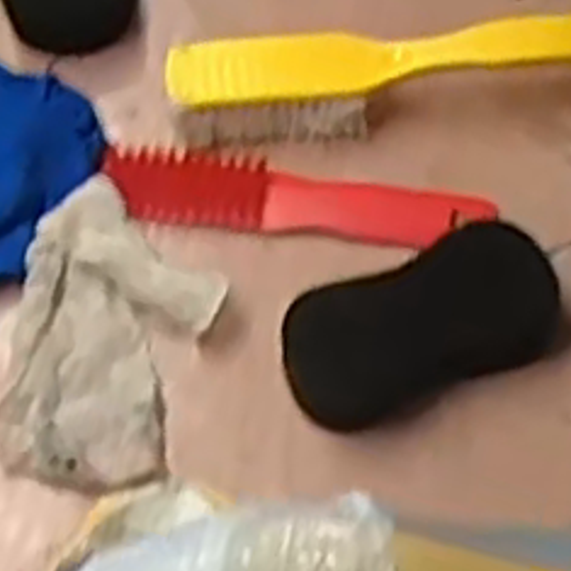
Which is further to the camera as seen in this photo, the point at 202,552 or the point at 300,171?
the point at 300,171

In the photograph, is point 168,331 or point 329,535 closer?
point 329,535

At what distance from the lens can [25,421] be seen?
61.6 cm

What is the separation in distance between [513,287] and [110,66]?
24.1 cm

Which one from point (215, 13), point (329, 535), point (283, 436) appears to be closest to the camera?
point (329, 535)

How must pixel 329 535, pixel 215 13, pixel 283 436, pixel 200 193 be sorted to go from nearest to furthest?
1. pixel 329 535
2. pixel 283 436
3. pixel 200 193
4. pixel 215 13

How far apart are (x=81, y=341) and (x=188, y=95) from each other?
12.7 centimetres

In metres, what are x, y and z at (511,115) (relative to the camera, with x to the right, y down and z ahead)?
(0.114, -0.086, 0.678)

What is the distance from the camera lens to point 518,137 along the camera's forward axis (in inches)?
26.55

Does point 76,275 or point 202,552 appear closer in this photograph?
point 202,552

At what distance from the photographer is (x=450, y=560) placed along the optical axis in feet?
0.90

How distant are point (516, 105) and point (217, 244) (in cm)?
16.6

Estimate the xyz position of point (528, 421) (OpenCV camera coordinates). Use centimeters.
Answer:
(11.0, 6.2, 60.6)

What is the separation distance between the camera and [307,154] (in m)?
0.67

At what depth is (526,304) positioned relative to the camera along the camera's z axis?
2.025 feet

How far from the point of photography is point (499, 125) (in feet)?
2.22

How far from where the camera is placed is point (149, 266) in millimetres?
632

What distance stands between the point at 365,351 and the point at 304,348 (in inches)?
1.09

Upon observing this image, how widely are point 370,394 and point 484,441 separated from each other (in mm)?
56

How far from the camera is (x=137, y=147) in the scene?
674 mm

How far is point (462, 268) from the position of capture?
614 mm

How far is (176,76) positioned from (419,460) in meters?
0.22

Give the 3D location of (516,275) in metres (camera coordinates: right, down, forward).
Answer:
(0.106, -0.005, 0.616)
